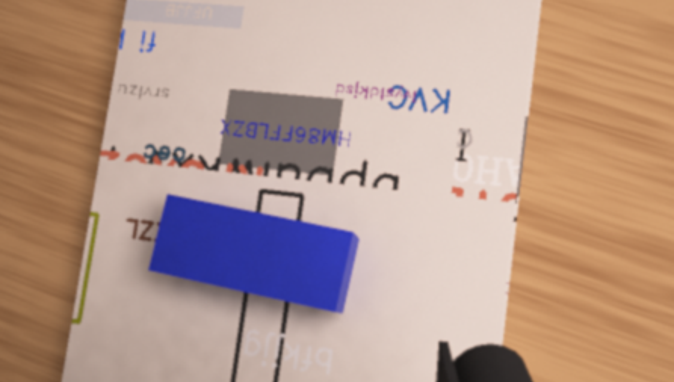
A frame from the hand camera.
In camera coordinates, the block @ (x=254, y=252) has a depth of 19.5 centimetres.
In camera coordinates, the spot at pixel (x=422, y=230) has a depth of 20.4 centimetres.
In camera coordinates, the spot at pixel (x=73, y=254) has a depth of 23.2 centimetres.
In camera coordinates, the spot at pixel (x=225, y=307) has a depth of 20.9 centimetres.
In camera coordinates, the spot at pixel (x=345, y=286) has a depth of 19.6 centimetres.
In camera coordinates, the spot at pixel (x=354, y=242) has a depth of 19.7 centimetres.
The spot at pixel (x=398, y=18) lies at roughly 21.9 centimetres from the camera.
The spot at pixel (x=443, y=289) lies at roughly 19.9 centimetres from the camera.
